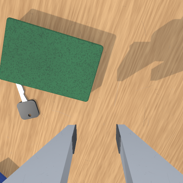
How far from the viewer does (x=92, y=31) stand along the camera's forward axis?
20.3 cm

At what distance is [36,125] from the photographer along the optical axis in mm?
236

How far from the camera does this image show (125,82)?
0.720 ft

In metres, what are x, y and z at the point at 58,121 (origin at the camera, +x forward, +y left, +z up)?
(0.234, 0.043, -0.039)

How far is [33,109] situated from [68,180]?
121 millimetres

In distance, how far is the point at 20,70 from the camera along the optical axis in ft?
0.618

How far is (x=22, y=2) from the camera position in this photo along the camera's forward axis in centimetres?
19.5

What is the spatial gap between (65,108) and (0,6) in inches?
5.40

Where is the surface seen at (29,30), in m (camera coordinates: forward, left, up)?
(0.177, 0.061, 0.061)

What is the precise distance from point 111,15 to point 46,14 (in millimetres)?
73

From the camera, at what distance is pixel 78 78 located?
0.625ft

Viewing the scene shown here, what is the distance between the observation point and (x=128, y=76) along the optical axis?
21.7cm

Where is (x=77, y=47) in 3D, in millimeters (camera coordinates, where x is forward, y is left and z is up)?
(181, 14, 45)

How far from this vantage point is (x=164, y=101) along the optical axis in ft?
0.741

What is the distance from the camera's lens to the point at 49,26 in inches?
7.94
